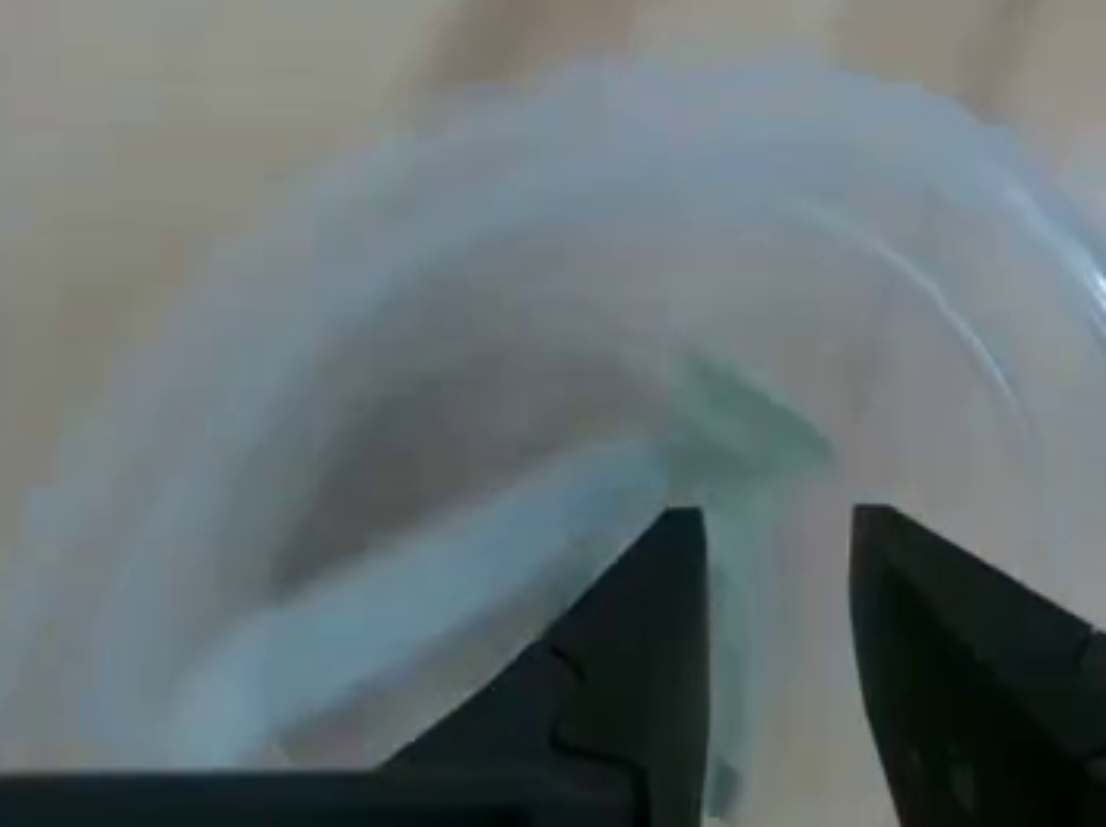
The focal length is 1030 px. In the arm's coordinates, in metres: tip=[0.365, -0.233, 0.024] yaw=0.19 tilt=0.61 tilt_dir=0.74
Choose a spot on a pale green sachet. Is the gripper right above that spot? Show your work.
Pale green sachet: at (733, 429)
Where the gripper would land: (649, 498)
Offset right in the picture ≈ 0.013 m
Offset up in the picture ≈ 0.008 m
Picture right, in the arm's axes = (cos(yaw), sin(yaw)) = (cos(0.19), sin(0.19)) = (0.982, 0.189)
Picture up, in the arm's axes = (-sin(yaw), cos(yaw)) = (-0.189, 0.982)
Move = offset right × picture right + offset up × picture up = 0.013 × (0.982, 0.189) + 0.008 × (-0.189, 0.982) = (0.011, 0.010) m
Goal = tip + move = (0.365, -0.233) + (0.011, 0.010) = (0.376, -0.223) m
Length of the move = √(0.011² + 0.010²) = 0.015 m
Lined up (within 0.02 m)? 0.015 < 0.02, so yes
